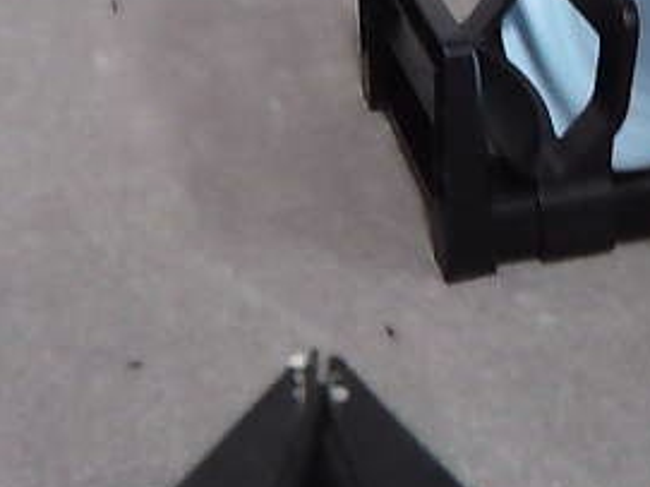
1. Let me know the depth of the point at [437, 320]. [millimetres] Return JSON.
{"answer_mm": 311}
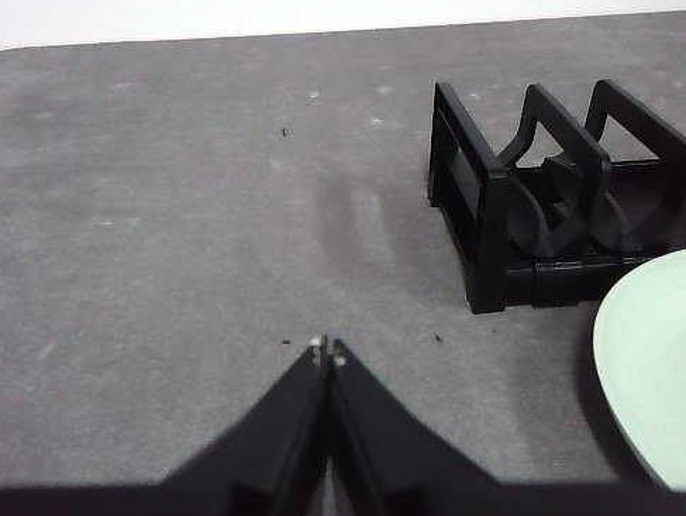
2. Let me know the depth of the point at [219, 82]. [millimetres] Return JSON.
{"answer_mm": 591}
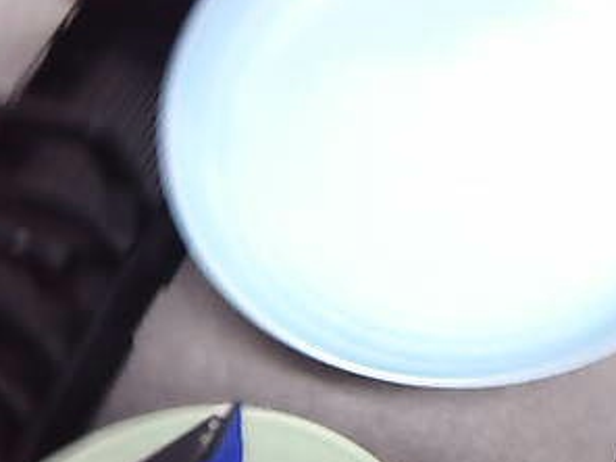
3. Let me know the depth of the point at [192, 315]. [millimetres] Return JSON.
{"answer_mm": 392}
